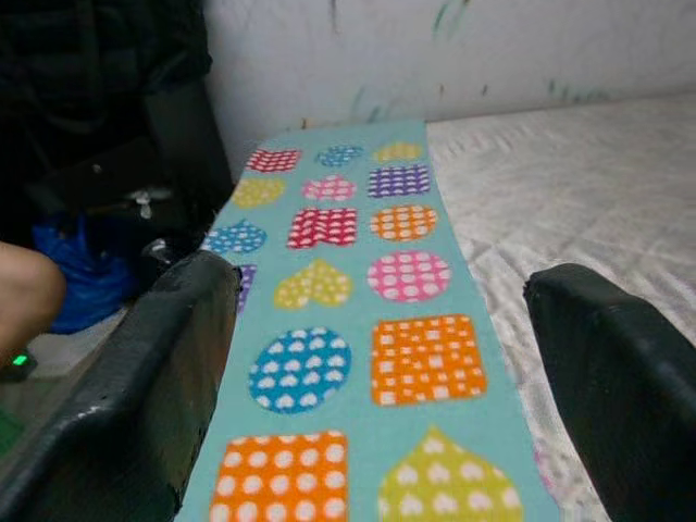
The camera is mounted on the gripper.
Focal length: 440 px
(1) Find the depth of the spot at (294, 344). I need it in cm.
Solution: 63 centimeters
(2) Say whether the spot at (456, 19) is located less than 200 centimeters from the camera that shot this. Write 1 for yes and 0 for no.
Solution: 1
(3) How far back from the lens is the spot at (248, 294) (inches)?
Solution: 29 inches
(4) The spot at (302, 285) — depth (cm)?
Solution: 74 centimeters
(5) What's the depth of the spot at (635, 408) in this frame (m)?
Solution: 0.07 meters
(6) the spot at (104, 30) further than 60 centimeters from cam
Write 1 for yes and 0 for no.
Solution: 1
